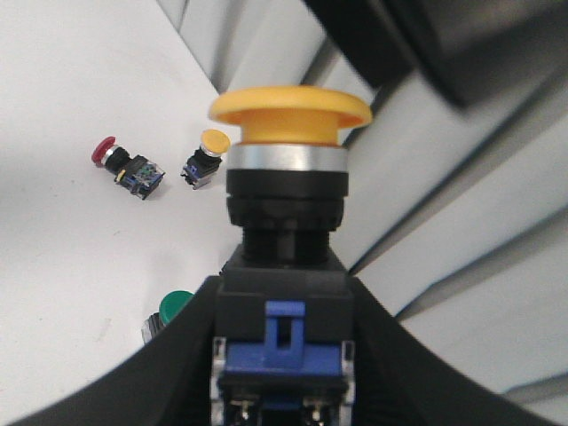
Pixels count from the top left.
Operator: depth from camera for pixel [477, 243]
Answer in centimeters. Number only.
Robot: 43.6
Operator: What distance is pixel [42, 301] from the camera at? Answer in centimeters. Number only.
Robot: 41.0
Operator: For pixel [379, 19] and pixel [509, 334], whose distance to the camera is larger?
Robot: pixel [509, 334]
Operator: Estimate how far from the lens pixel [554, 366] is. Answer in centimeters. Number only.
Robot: 41.5
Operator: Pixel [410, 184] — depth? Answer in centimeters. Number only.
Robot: 47.8
